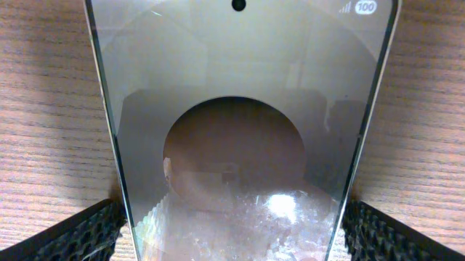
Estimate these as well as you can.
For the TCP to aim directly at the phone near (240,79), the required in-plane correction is 0.3 cm to the right and 5.6 cm up.
